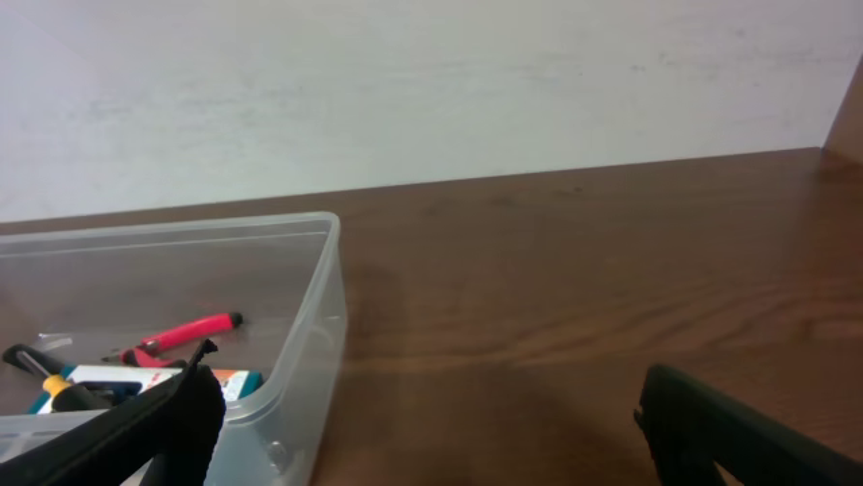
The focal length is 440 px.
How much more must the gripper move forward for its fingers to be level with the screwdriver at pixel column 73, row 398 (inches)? Still 4.8 inches.
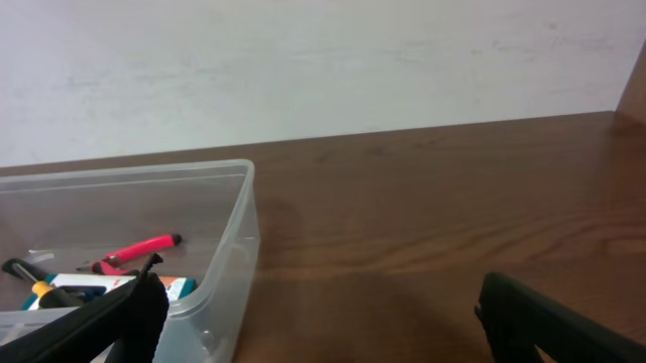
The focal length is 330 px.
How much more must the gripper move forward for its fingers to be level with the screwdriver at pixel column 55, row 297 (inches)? Still 4.8 inches.
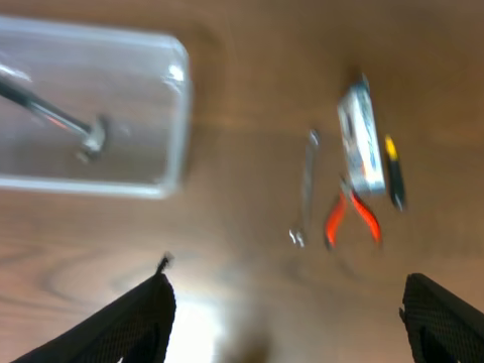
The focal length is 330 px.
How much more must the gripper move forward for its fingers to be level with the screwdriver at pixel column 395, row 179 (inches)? Still 14.8 inches.
